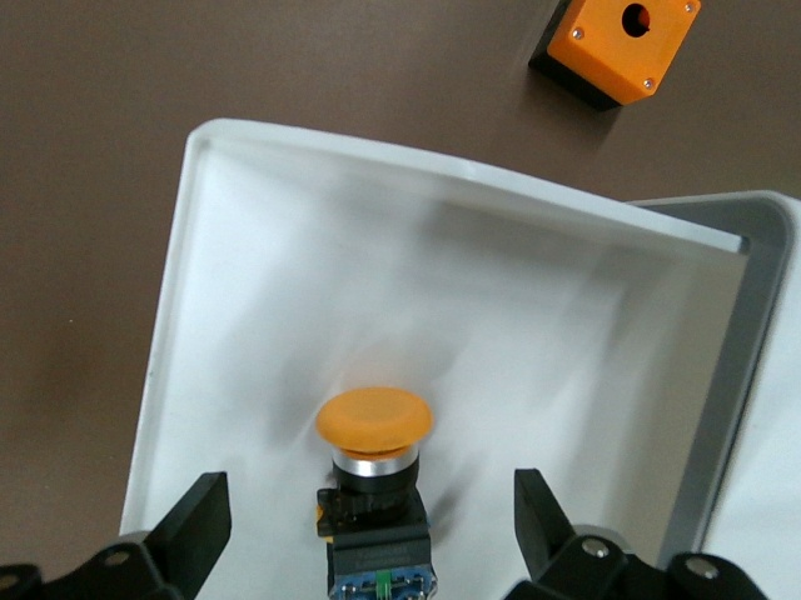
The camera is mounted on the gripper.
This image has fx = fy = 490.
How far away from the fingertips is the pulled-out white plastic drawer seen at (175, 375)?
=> About 7.5 cm.
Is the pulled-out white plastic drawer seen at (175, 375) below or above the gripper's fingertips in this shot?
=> Above.
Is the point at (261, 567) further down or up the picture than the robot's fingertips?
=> Down.
